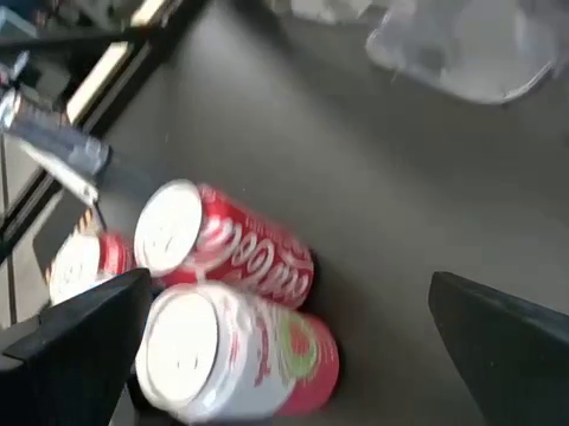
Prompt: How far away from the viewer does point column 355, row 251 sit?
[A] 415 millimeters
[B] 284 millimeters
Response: B

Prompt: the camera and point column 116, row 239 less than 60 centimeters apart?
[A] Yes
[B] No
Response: A

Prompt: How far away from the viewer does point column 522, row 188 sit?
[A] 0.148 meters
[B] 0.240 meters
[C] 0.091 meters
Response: B

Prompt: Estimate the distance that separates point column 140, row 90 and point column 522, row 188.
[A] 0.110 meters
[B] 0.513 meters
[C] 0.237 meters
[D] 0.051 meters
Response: B

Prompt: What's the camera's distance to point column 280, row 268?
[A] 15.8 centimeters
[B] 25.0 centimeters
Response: B

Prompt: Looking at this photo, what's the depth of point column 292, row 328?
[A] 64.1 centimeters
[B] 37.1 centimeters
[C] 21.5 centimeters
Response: C

